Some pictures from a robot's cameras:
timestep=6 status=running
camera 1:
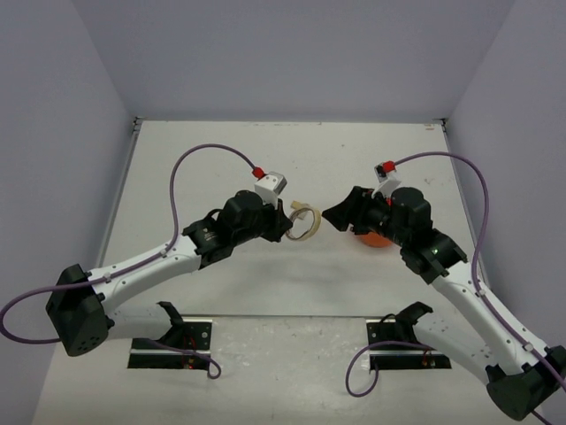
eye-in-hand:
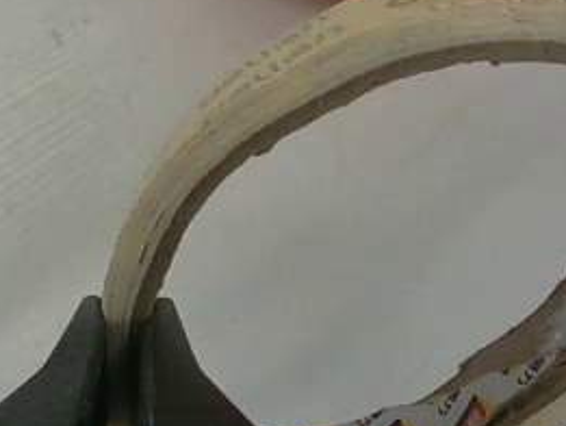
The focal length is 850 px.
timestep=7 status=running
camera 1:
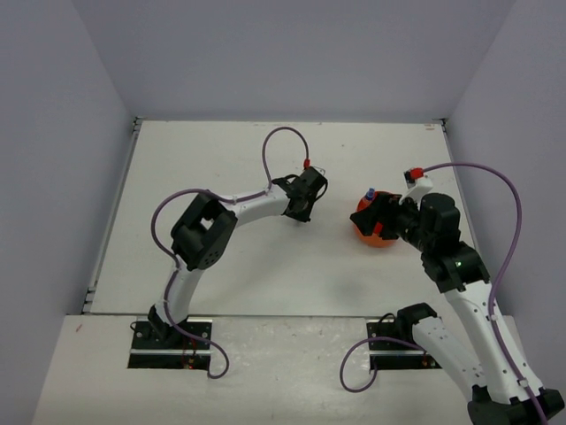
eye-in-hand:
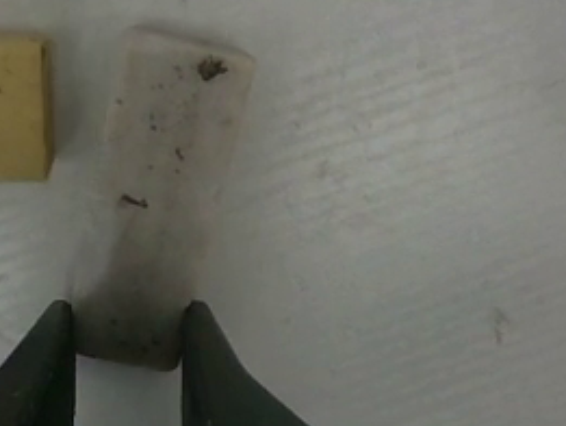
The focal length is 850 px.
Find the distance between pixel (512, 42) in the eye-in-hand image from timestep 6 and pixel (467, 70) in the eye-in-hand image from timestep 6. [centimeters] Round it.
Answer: That's roughly 32 cm.
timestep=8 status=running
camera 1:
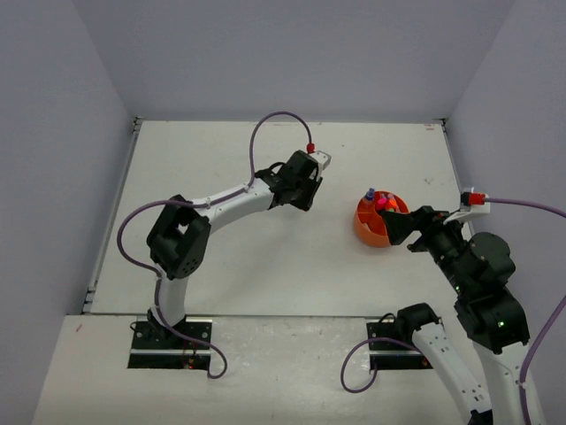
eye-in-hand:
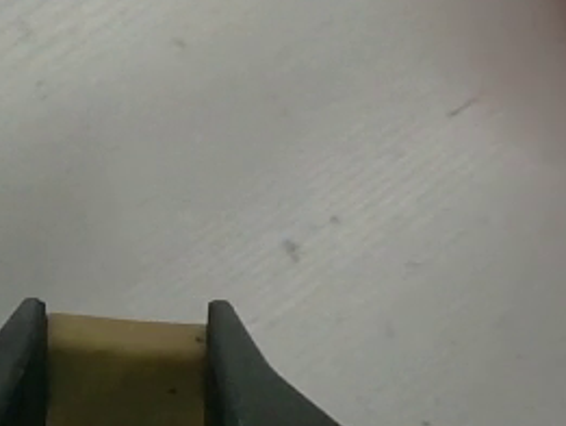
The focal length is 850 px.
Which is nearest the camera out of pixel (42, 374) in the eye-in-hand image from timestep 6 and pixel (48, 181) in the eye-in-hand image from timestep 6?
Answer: Pixel (42, 374) in the eye-in-hand image from timestep 6 sits closer.
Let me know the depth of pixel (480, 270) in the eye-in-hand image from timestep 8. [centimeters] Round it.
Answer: 25 cm from the camera.
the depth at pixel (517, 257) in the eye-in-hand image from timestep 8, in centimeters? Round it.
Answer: I'd estimate 25 cm.
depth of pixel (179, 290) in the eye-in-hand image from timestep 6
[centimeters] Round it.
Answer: That's 34 cm.
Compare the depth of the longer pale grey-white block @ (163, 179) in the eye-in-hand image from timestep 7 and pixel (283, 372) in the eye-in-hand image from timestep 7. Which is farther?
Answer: Pixel (283, 372) in the eye-in-hand image from timestep 7 lies farther out.
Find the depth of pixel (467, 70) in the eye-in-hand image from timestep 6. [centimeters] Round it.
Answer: I'd estimate 43 cm.
